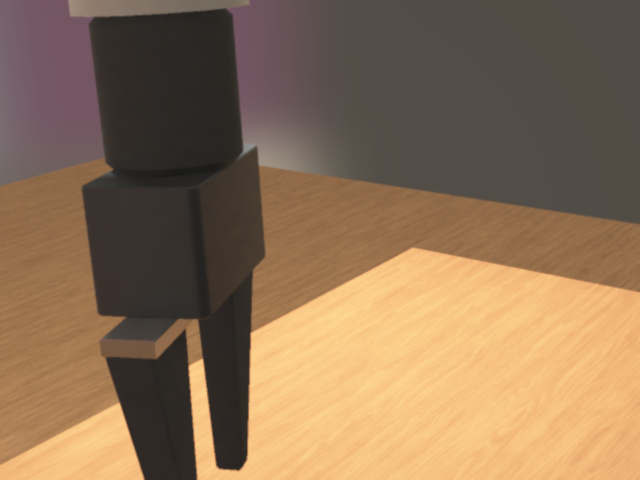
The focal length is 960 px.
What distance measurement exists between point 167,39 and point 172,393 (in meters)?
0.109

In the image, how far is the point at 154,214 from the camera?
28.9 centimetres

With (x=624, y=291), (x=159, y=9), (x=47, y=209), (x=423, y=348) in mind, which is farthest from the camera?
(x=47, y=209)

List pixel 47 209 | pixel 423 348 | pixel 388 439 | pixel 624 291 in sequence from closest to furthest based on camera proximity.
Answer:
pixel 388 439 < pixel 423 348 < pixel 624 291 < pixel 47 209

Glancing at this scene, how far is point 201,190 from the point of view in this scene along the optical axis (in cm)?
28.8

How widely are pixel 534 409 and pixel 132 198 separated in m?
0.899

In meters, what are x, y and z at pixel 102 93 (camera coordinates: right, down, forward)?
(-0.068, -0.046, 0.298)

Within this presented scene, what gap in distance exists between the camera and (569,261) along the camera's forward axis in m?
4.070

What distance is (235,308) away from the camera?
358mm

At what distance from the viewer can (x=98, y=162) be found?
6129 millimetres

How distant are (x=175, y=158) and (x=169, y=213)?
0.74 inches

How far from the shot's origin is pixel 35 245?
14.977 ft

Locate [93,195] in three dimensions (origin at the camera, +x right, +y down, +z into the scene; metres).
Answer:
(-0.069, -0.014, 0.291)

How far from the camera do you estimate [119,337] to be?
0.286 m

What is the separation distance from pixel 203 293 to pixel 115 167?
0.163 feet

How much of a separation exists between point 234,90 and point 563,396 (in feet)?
3.012

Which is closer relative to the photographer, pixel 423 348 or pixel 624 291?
pixel 423 348

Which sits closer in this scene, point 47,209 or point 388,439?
point 388,439

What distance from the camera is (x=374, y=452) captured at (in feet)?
3.391

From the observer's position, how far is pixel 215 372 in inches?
14.35

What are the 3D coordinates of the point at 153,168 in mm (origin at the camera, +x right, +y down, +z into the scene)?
(-51, -22, 296)

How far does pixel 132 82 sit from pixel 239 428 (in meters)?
0.147

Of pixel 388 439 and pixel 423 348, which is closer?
pixel 388 439
